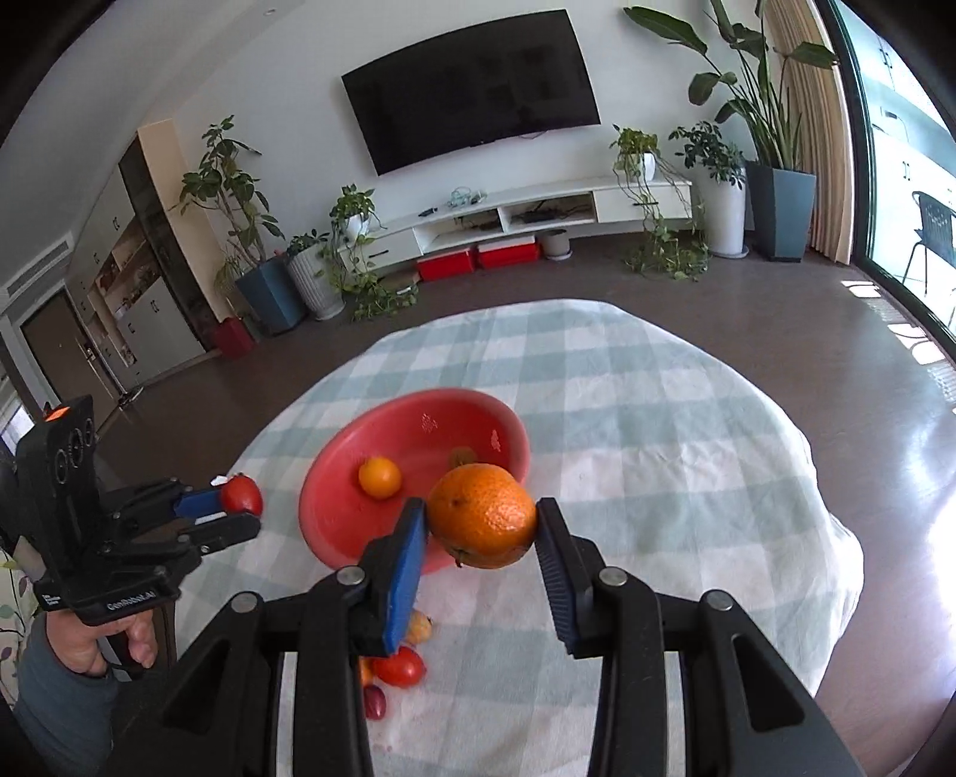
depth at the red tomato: 193mm
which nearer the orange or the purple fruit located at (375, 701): the orange
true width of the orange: 32mm
